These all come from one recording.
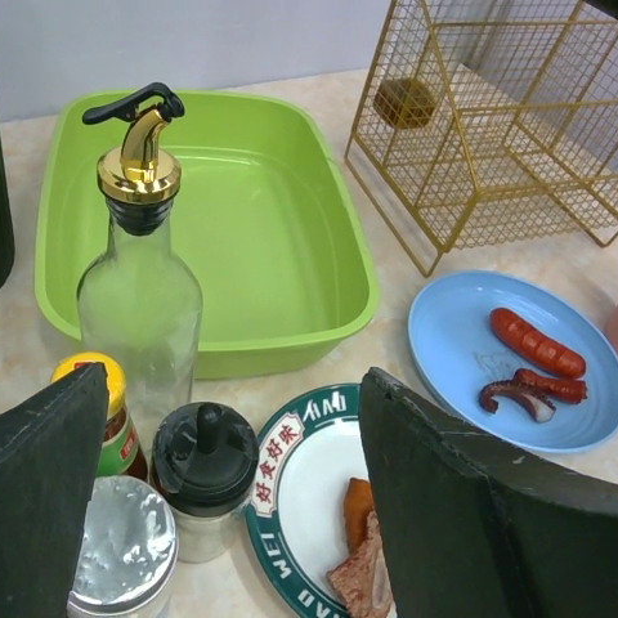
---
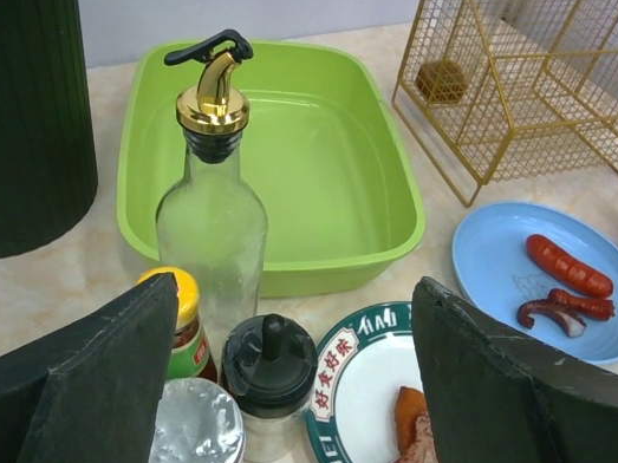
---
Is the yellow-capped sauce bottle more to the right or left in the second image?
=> Left.
